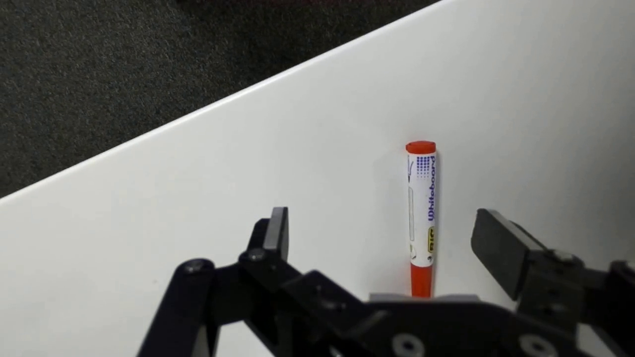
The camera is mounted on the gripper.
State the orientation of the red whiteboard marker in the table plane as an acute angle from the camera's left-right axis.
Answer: 84 deg
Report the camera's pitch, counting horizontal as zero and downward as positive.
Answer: 74 deg
